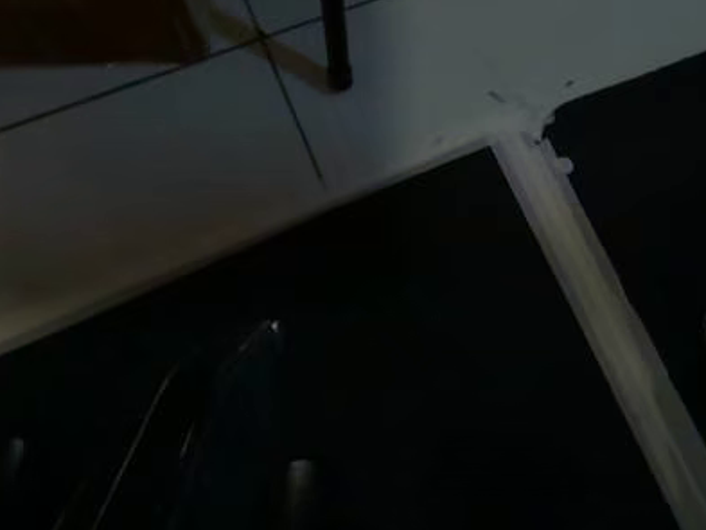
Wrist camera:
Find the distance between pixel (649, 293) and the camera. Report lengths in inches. approximately 29.0 inches
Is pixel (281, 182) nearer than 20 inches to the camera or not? no
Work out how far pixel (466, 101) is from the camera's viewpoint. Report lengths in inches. approximately 30.2 inches
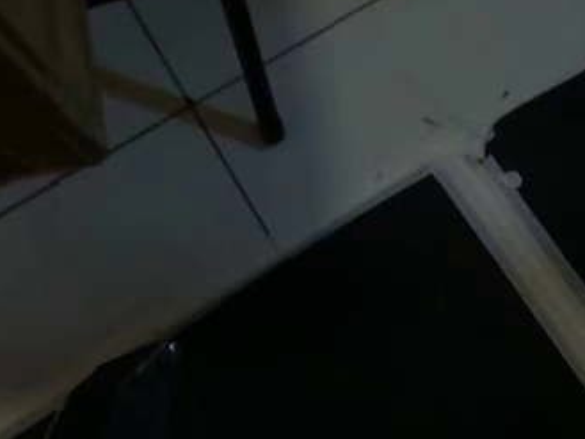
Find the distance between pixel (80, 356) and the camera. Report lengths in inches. approximately 28.8 inches
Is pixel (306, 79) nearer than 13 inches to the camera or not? no
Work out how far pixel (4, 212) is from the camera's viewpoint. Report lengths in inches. approximately 30.3 inches
